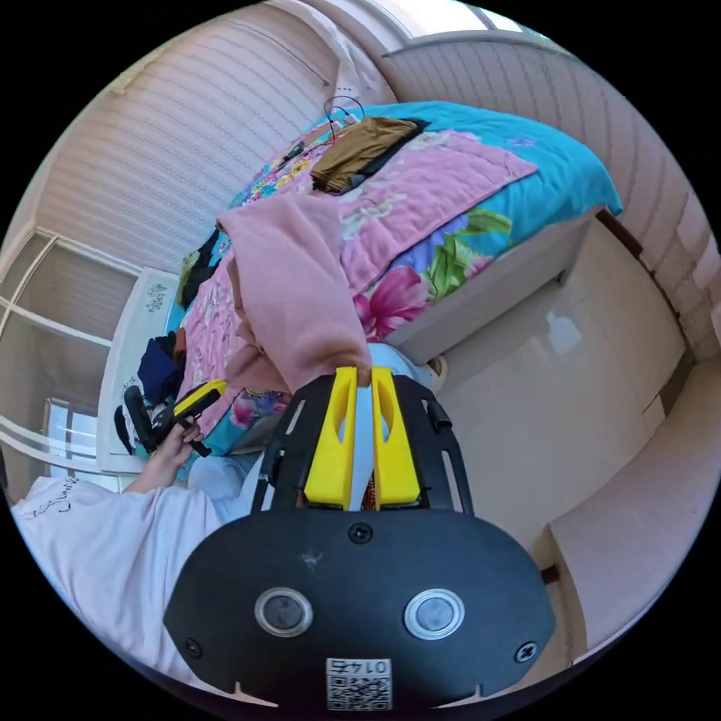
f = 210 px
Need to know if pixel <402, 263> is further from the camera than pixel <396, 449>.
Yes
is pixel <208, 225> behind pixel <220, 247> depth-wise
Yes
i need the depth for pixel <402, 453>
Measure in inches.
Approx. 2.8 inches
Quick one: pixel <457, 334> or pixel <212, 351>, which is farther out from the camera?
Pixel <212, 351>
